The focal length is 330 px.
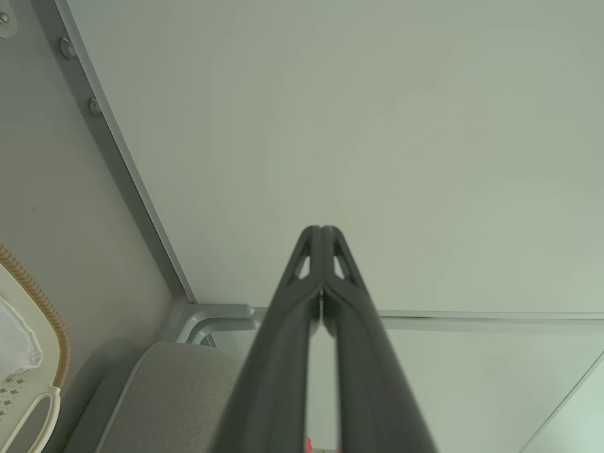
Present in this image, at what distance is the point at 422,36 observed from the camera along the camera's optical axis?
45.2 centimetres

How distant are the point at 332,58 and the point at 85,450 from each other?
2.436 feet

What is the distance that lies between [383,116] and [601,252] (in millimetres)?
527

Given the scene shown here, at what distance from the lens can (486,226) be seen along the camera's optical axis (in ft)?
2.06

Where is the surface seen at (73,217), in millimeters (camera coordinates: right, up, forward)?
(-405, 16, 592)

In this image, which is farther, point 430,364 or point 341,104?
point 430,364

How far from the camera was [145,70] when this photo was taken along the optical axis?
53.1cm

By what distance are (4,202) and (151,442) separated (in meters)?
0.43

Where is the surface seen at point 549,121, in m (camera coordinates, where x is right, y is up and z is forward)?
(0.389, 0.164, 0.494)

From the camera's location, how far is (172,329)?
35.66 inches

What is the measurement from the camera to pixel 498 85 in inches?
18.68

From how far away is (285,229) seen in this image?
2.295ft

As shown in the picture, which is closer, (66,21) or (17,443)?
(17,443)

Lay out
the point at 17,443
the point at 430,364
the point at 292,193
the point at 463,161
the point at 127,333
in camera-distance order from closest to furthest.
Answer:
the point at 17,443 < the point at 463,161 < the point at 292,193 < the point at 127,333 < the point at 430,364

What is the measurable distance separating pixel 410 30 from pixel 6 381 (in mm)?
705

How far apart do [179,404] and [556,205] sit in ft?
2.49

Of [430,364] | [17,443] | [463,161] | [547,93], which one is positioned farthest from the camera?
[430,364]

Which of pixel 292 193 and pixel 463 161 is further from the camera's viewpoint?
pixel 292 193

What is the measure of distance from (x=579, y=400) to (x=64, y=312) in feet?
4.27

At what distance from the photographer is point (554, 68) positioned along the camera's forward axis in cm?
44.8

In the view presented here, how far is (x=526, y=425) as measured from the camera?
1.05 m

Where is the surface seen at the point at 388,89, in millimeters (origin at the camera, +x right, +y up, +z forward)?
(135, 212, 504)

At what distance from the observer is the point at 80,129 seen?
1.999ft
